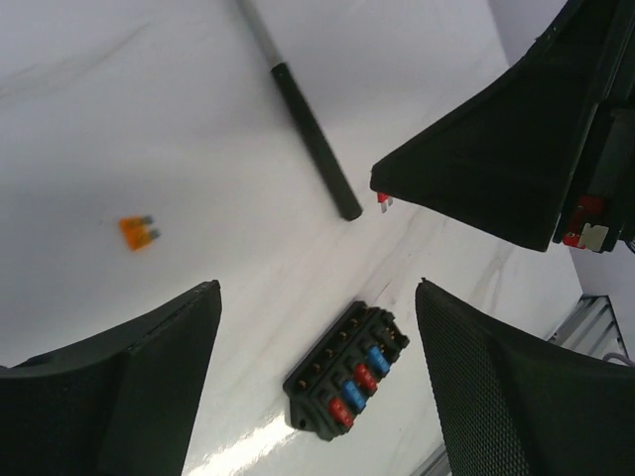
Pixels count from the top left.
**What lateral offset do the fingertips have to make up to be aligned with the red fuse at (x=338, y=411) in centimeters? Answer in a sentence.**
Laterally, the red fuse at (x=338, y=411) lies away from the gripper tips by 2.0 centimetres to the right.

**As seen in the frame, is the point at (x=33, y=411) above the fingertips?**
No.

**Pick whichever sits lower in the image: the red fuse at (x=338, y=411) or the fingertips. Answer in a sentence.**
In the image, the red fuse at (x=338, y=411) appears lower than the fingertips.

